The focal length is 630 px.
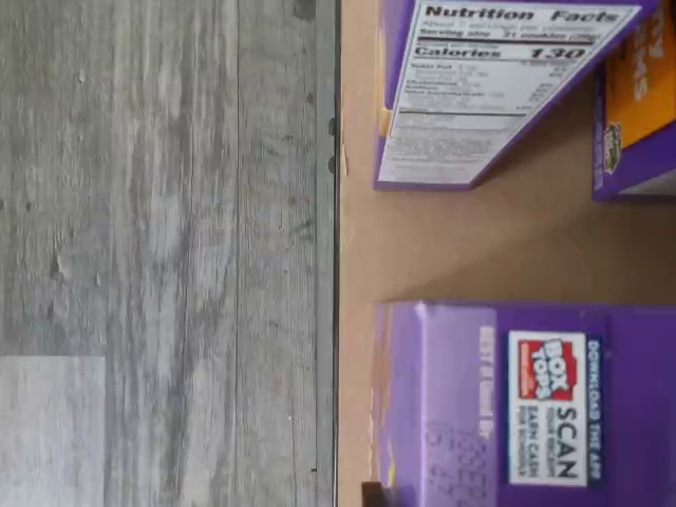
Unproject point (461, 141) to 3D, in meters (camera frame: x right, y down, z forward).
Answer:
(0.038, -0.042, 0.215)

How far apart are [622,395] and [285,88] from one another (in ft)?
1.045

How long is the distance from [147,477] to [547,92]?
1.036 ft

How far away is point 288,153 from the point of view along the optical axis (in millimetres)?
384

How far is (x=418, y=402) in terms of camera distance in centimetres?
11.3

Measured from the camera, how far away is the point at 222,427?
374mm

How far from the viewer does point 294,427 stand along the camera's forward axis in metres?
0.374

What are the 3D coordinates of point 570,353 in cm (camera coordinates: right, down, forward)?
(3.8, 1.5, 10.8)

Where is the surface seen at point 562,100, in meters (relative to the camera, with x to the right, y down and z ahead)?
(0.104, -0.079, 0.308)

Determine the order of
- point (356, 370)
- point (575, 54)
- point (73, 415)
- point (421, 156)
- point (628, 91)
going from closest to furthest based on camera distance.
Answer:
1. point (575, 54)
2. point (421, 156)
3. point (628, 91)
4. point (356, 370)
5. point (73, 415)

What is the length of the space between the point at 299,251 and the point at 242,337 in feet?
0.200

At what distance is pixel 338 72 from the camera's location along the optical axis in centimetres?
33.1

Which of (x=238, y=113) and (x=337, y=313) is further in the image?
(x=238, y=113)

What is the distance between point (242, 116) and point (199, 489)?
221 mm

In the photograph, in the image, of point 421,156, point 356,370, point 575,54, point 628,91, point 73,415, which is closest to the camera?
point 575,54

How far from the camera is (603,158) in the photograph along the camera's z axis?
0.292 metres

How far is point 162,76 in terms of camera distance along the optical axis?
0.387 metres

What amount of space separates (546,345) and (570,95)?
23.4cm

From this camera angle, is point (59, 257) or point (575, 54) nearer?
point (575, 54)

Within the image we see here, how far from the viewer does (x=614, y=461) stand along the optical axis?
106 millimetres

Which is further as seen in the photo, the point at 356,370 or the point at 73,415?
the point at 73,415

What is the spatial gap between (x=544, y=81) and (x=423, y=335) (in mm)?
80

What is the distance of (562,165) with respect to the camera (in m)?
0.307
